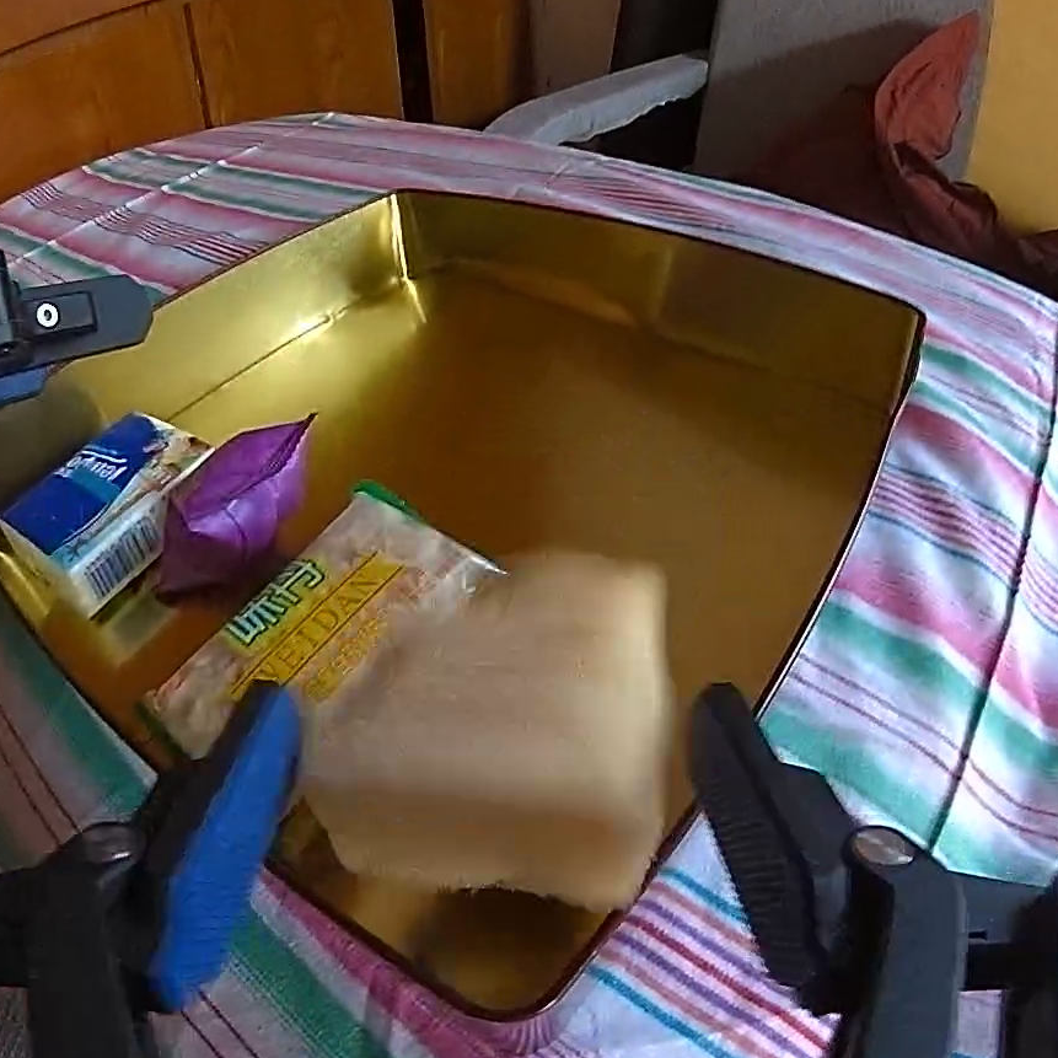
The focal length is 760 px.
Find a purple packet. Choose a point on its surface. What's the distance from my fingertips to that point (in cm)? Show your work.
Where the fingertips would meet: at (495, 702), depth: about 12.9 cm
Purple packet: at (219, 525), depth: about 21.2 cm
Ahead = object depth - fingertip depth = 21.2 - 12.9 = 8.3 cm
Right of the fingertips: about -8.0 cm
Down from the fingertips: about -2.7 cm
Straight-line distance = sqrt(ahead^2 + right^2 + down^2) = sqrt(8.3^2 + (-8.0)^2 + (-2.7)^2) = 11.8 cm
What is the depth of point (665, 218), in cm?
43.4
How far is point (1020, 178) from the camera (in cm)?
68.6
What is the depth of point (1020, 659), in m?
0.194
